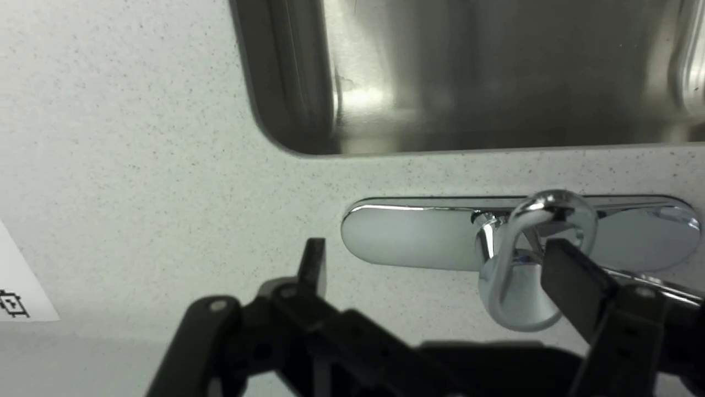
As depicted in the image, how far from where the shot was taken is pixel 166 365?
0.288 ft

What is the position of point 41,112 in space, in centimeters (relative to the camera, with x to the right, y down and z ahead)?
(-26.7, -7.4, 34.5)

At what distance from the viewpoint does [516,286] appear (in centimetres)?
21.4

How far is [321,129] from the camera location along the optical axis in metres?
0.421

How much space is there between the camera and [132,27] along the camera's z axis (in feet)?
0.977

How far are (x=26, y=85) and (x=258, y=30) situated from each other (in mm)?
199

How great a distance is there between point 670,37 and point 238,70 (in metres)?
0.384

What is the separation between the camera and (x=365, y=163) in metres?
0.309

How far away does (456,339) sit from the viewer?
0.366 metres

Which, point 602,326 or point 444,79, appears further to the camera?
point 444,79

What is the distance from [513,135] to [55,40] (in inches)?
15.96

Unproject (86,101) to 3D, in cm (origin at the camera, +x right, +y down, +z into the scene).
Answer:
(-22.0, -8.0, 33.2)

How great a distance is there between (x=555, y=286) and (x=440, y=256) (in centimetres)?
16.9

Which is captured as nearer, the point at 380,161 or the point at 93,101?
the point at 380,161

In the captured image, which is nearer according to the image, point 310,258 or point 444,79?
point 310,258

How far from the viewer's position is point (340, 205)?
32.9 cm

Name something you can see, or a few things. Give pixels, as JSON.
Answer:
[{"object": "spout", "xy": [656, 285]}]

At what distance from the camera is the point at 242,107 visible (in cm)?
31.0
